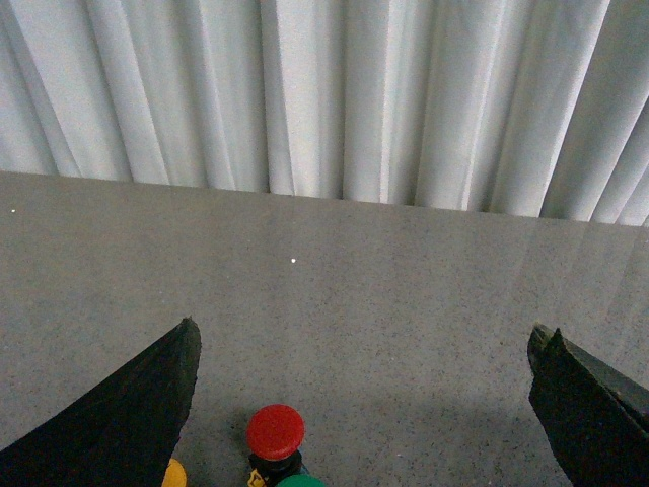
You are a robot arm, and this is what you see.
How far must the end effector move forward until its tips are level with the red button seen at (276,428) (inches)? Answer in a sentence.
The approach depth from the fingertips to the red button seen at (276,428) is about 3.6 inches.
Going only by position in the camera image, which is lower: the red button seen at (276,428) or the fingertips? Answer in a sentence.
In the camera image, the red button seen at (276,428) appears lower than the fingertips.
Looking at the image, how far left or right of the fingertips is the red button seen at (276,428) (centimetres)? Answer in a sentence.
To line the gripper up with the red button seen at (276,428), it needs to move 4.0 centimetres left.
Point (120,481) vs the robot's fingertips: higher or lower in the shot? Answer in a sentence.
Point (120,481) is lower in the shot.
